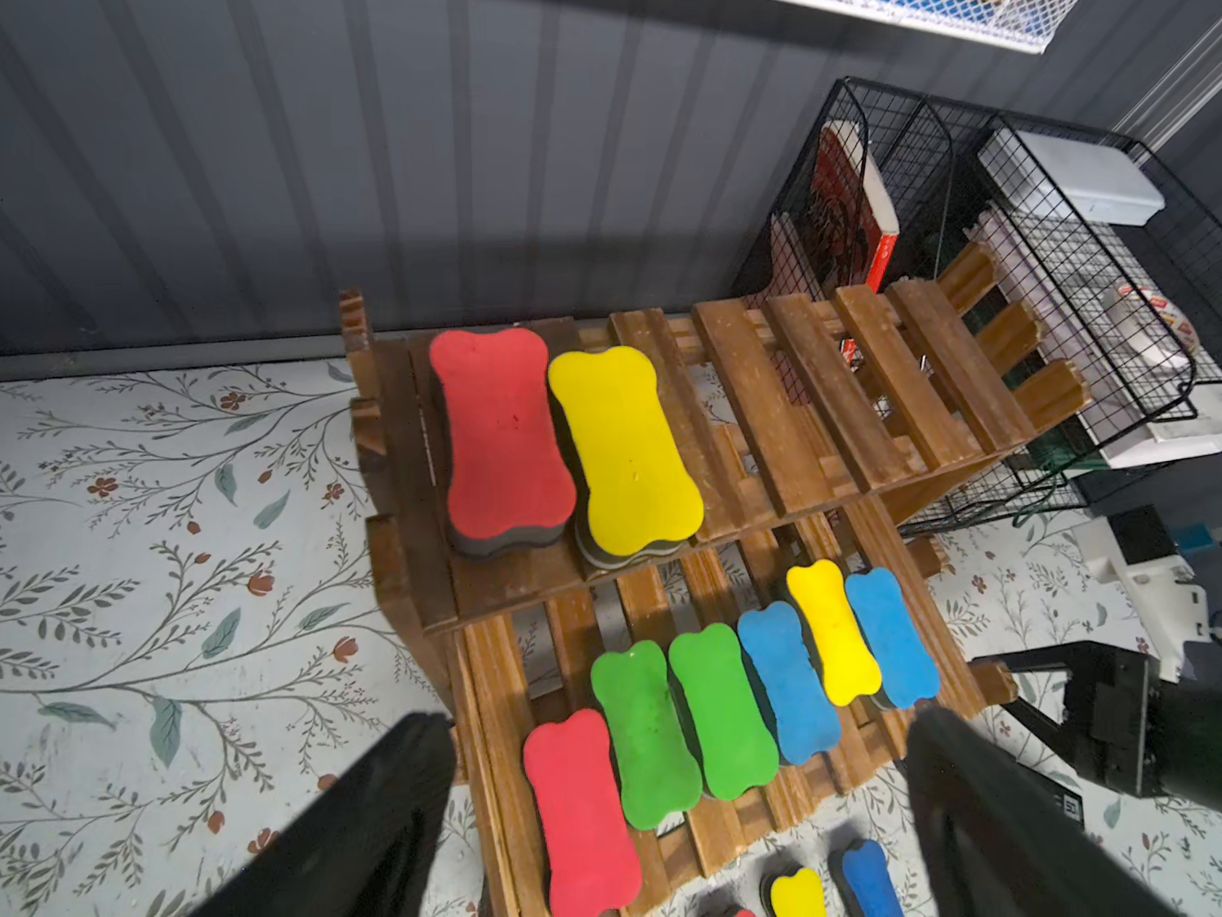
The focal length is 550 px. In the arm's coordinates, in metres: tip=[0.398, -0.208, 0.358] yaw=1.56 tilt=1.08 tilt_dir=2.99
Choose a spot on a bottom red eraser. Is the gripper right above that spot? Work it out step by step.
Bottom red eraser: pixel (598, 878)
Where the gripper would land: (569, 789)
Gap right in the image ≈ 0.013 m
Gap up in the image ≈ -0.028 m
Image right, in the arm's axes = (cos(yaw), sin(yaw)) = (cos(1.56), sin(1.56)) = (0.011, 1.000)
Image up, in the arm's axes = (-sin(yaw), cos(yaw)) = (-1.000, 0.011)
Move = gap right × image right + gap up × image up = 0.013 × (0.011, 1.000) + (-0.028) × (-1.000, 0.011) = (0.028, 0.013) m
Target = tip + move = (0.398, -0.208) + (0.028, 0.013) = (0.426, -0.195) m
Length of the move = √(0.028² + 0.013²) = 0.031 m
Lined up (within 0.02 m)? 0.031 ≥ 0.02, so no
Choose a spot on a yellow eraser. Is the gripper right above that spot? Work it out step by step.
Yellow eraser: pixel (815, 584)
Where the gripper would land: (569, 789)
Gap right in the image ≈ 0.128 m
Gap up in the image ≈ 0.092 m
Image right, in the arm's axes = (cos(yaw), sin(yaw)) = (cos(1.56), sin(1.56)) = (0.011, 1.000)
Image up, in the arm's axes = (-sin(yaw), cos(yaw)) = (-1.000, 0.011)
Move = gap right × image right + gap up × image up = 0.128 × (0.011, 1.000) + 0.092 × (-1.000, 0.011) = (-0.091, 0.129) m
Target = tip + move = (0.398, -0.208) + (-0.091, 0.129) = (0.307, -0.079) m
Length of the move = √((-0.091)² + 0.129²) = 0.158 m
Lined up (within 0.02 m)? 0.158 ≥ 0.02, so no
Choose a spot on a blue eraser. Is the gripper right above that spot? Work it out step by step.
Blue eraser: pixel (766, 628)
Where the gripper would land: (569, 789)
Gap right in the image ≈ 0.095 m
Gap up in the image ≈ 0.067 m
Image right, in the arm's axes = (cos(yaw), sin(yaw)) = (cos(1.56), sin(1.56)) = (0.011, 1.000)
Image up, in the arm's axes = (-sin(yaw), cos(yaw)) = (-1.000, 0.011)
Move = gap right × image right + gap up × image up = 0.095 × (0.011, 1.000) + 0.067 × (-1.000, 0.011) = (-0.066, 0.096) m
Target = tip + move = (0.398, -0.208) + (-0.066, 0.096) = (0.332, -0.112) m
Length of the move = √((-0.066)² + 0.096²) = 0.116 m
Lined up (within 0.02 m)? 0.116 ≥ 0.02, so no
